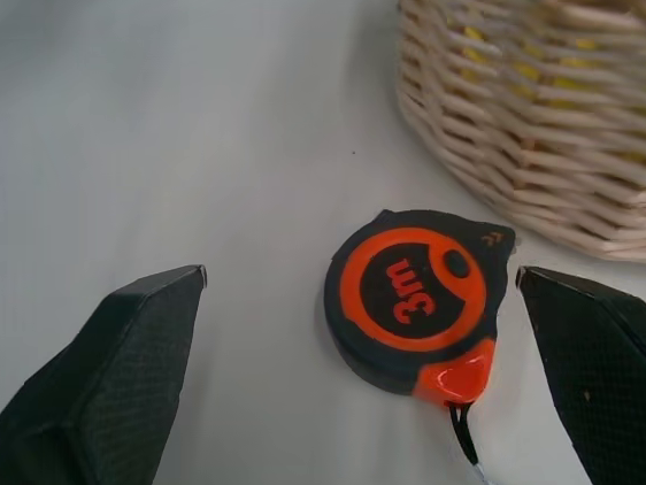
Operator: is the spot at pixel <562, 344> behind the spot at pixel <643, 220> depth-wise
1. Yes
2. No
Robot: 2
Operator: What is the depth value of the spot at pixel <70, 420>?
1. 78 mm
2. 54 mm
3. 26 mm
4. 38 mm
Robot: 2
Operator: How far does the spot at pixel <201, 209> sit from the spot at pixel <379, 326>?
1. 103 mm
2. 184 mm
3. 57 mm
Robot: 1
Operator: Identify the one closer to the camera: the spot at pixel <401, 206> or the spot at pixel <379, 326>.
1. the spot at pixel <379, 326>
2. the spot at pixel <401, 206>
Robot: 1
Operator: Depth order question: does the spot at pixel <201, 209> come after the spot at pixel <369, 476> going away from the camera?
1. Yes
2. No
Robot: 1
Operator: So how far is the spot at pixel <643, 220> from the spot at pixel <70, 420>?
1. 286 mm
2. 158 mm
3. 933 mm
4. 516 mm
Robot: 2
